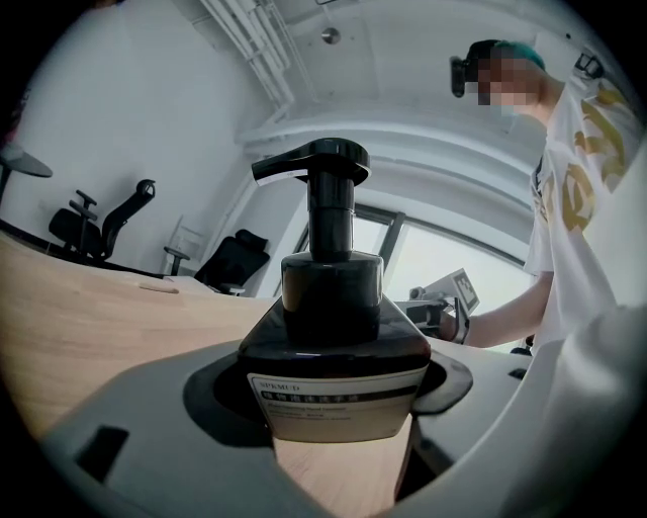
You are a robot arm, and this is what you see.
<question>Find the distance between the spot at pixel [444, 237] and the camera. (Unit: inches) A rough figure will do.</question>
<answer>51 in</answer>
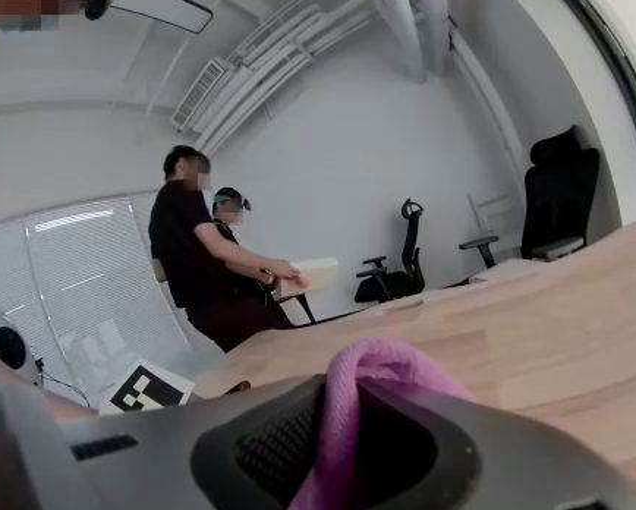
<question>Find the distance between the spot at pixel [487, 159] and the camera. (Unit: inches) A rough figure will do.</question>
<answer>59 in</answer>
